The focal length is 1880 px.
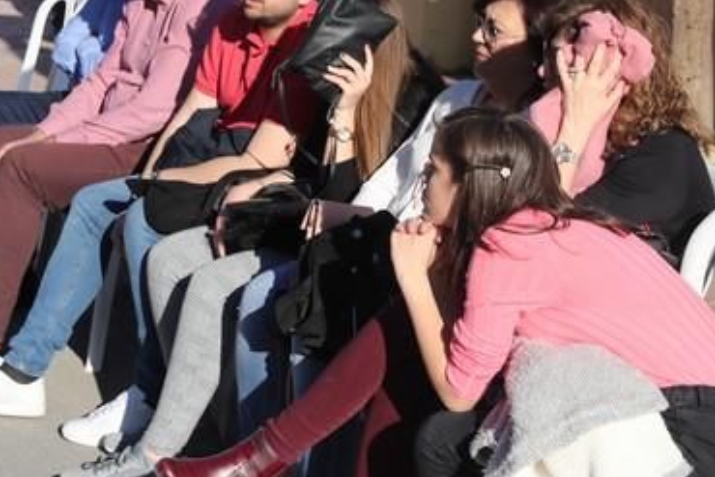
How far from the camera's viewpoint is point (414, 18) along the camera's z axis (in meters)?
14.1

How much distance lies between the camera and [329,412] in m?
4.32

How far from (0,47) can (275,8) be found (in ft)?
26.4

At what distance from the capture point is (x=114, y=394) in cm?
618

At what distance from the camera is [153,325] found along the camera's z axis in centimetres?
542

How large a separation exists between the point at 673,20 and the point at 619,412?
22.4 ft

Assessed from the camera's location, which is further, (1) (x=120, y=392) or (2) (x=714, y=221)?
(1) (x=120, y=392)

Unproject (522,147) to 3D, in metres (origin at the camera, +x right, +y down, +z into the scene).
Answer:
(0.35, -0.19, 4.00)

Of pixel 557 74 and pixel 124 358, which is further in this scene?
pixel 124 358

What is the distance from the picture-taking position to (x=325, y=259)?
15.3 ft

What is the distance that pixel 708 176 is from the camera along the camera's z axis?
4.76 meters

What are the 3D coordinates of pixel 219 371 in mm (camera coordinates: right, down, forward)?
(-370, 357, 5036)

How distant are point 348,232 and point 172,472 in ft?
2.43

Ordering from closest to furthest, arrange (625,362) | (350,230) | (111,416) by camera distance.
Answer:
(625,362), (350,230), (111,416)

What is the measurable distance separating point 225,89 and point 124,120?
0.51 metres

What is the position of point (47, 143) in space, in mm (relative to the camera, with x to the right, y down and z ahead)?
(-1050, -320, 6338)

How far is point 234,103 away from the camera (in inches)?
241

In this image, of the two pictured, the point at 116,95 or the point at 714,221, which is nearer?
the point at 714,221

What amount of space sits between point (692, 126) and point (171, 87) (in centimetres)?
233

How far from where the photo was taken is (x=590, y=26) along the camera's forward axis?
185 inches

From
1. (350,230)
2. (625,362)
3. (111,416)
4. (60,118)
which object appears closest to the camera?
(625,362)

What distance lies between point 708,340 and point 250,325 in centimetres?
139

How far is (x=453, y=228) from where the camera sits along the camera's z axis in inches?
159
